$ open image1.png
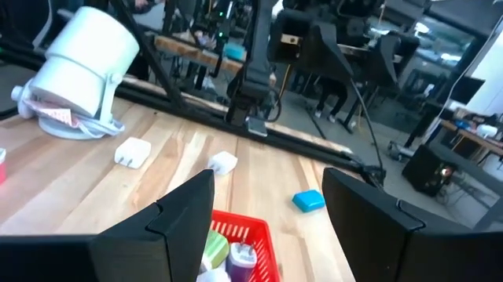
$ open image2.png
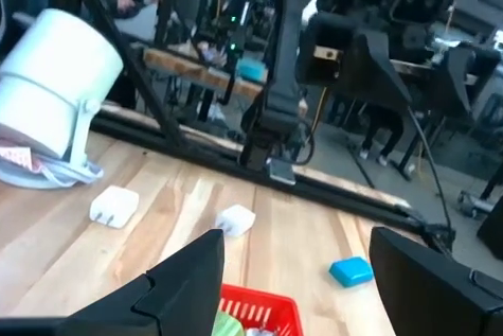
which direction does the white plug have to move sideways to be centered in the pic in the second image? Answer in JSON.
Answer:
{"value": "right"}
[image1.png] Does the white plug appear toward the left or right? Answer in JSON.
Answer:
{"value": "left"}
